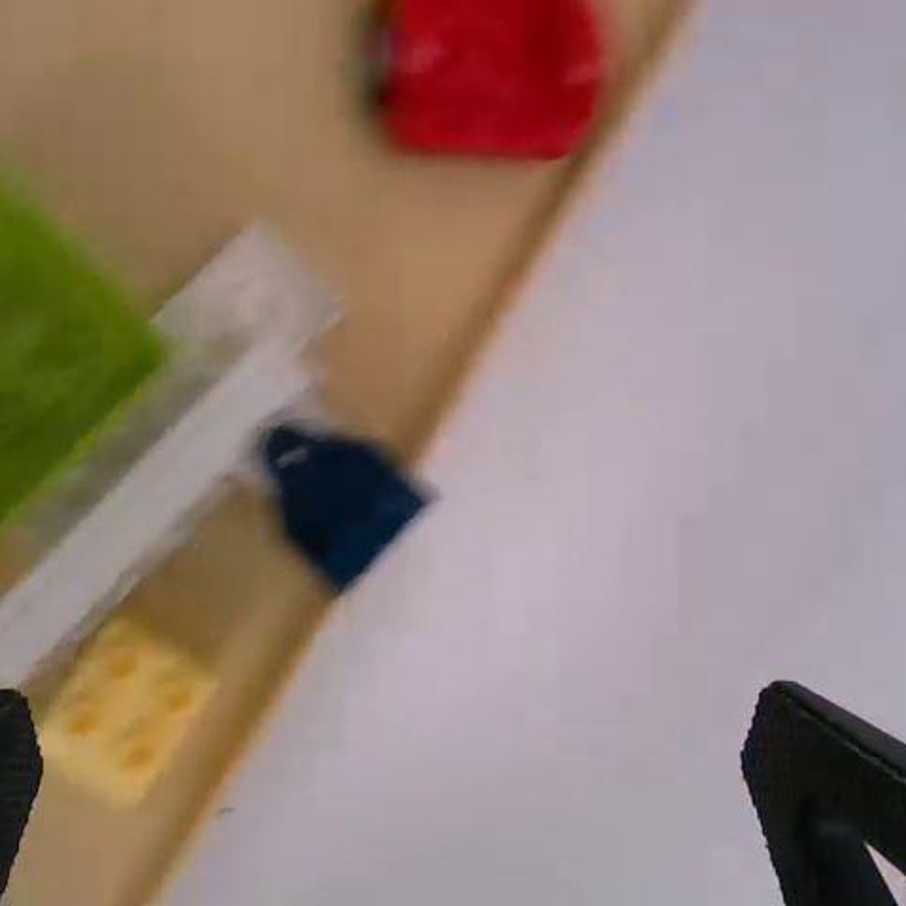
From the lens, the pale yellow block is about 18.6 cm away.
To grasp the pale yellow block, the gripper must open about 3.3 cm.
